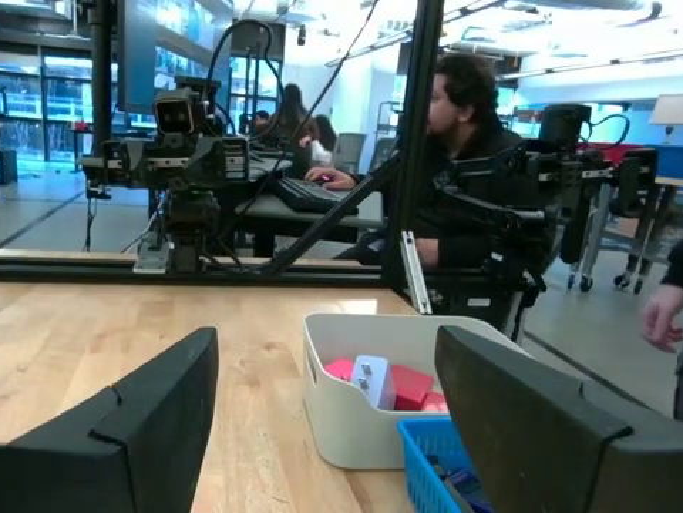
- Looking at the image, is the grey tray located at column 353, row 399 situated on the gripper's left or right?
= right
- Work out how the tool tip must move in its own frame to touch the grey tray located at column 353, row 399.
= right by 42 mm, down by 160 mm, forward by 193 mm
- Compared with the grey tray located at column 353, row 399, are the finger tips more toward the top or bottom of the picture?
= top
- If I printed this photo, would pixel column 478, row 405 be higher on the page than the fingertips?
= no
